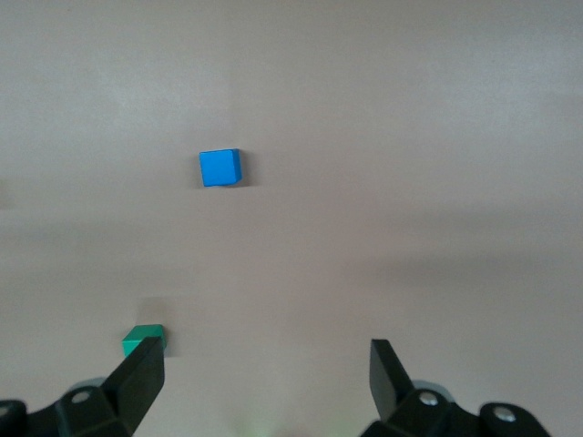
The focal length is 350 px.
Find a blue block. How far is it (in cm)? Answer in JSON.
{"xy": [219, 164], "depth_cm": 50.1}
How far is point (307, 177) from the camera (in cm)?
55.3
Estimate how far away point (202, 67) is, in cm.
52.0
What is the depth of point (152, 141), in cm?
54.7
